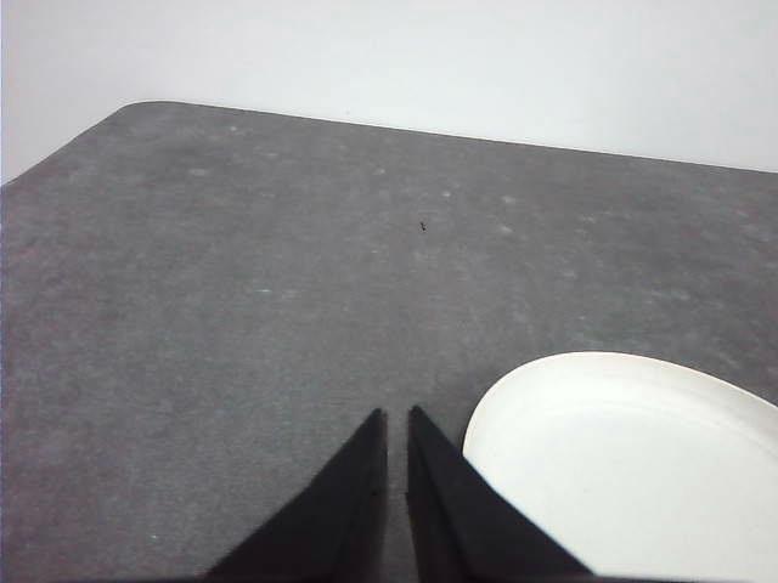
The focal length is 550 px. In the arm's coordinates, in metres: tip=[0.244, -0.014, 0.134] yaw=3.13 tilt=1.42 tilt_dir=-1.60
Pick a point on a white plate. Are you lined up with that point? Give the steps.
White plate: pixel (631, 468)
Going straight down, the gripper lands: below the picture
Offset right in the picture ≈ 0.132 m
Offset up in the picture ≈ 0.110 m
Picture right, in the arm's axes = (cos(yaw), sin(yaw)) = (cos(3.13), sin(3.13)) = (-1.000, 0.012)
Picture up, in the arm's axes = (-sin(yaw), cos(yaw)) = (-0.012, -1.000)
Move = offset right · picture right + offset up · picture up = 0.132 · (-1.000, 0.012) + 0.110 · (-0.012, -1.000) = (-0.133, -0.108) m
Goal = tip + move = (0.244, -0.014) + (-0.133, -0.108) = (0.111, -0.122) m
Distance to move = √((-0.133)² + (-0.108)²) = 0.171 m
Lined up (within 0.02 m)? 0.171 ≥ 0.02, so no
